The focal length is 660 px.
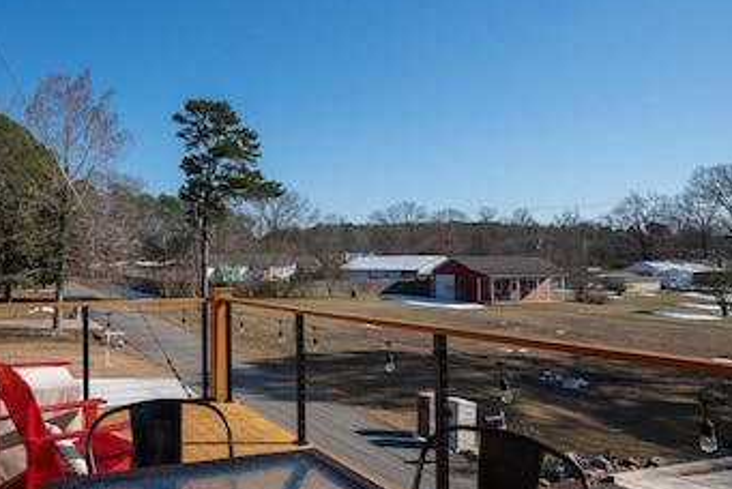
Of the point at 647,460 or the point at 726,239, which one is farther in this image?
the point at 726,239

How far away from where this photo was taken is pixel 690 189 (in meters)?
56.9

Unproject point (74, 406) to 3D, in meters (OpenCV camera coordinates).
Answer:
(-1.38, 0.76, 2.91)

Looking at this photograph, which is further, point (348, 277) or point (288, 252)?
point (348, 277)

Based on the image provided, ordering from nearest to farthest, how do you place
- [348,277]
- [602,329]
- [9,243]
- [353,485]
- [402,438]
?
1. [353,485]
2. [402,438]
3. [9,243]
4. [602,329]
5. [348,277]

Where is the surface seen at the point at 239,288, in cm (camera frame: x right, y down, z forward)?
(-734, 255, 3691)

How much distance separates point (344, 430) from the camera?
14341 mm

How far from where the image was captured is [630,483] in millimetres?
12580

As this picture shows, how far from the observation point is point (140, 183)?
23988 millimetres

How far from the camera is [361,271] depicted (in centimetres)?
5404

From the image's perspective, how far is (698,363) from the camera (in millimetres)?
2036

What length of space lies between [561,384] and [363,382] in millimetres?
6237

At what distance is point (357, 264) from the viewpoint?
5502cm

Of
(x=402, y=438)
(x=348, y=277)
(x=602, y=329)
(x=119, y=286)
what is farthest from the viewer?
(x=348, y=277)

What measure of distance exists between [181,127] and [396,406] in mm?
20180

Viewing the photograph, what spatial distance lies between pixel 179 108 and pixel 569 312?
83.7ft

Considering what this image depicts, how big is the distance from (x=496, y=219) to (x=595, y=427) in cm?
4228

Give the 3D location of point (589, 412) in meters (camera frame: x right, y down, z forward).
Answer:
(5.83, 4.51, 17.83)

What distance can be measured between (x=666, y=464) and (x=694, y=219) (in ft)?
160

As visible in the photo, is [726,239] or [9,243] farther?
[726,239]

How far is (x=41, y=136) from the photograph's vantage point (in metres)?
20.0

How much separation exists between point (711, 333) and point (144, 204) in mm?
25464

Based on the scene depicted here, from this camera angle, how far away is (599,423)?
1678cm
